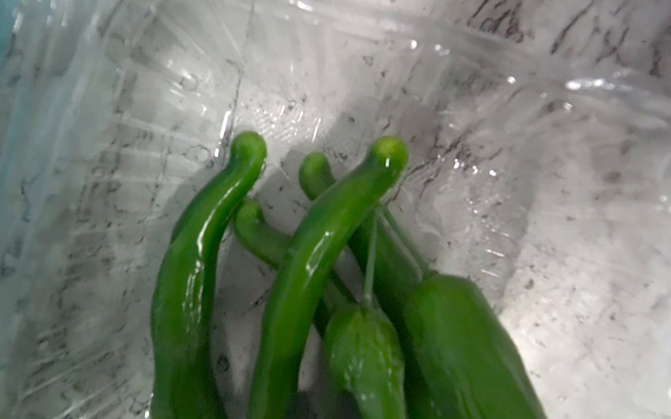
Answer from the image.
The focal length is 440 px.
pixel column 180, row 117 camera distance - 13 cm
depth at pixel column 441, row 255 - 13 cm
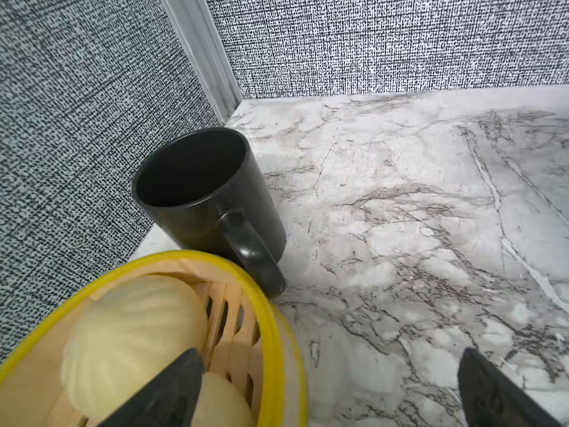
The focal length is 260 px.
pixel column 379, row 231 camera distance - 22 cm
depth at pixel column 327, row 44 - 38 cm
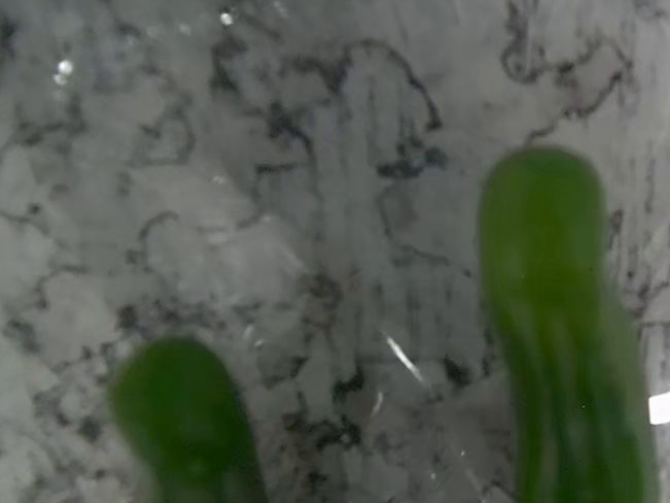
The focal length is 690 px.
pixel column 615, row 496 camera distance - 7 cm
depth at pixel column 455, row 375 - 9 cm
